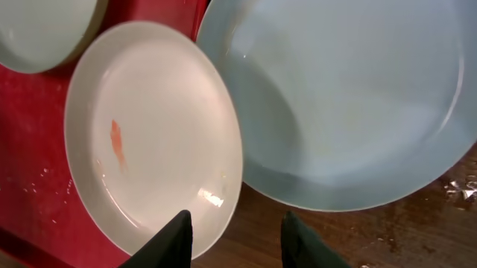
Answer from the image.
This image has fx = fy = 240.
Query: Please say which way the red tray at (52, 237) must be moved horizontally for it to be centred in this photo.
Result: Right.
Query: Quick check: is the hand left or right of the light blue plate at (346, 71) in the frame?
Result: Left.
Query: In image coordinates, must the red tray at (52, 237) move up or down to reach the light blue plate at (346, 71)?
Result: Up.
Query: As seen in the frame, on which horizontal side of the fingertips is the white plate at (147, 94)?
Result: Left.
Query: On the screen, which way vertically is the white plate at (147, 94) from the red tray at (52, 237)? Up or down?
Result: Up.
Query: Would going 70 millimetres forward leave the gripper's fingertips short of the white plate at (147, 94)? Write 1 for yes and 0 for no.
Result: 1
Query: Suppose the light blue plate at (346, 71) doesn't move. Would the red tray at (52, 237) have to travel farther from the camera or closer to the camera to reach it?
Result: Closer.
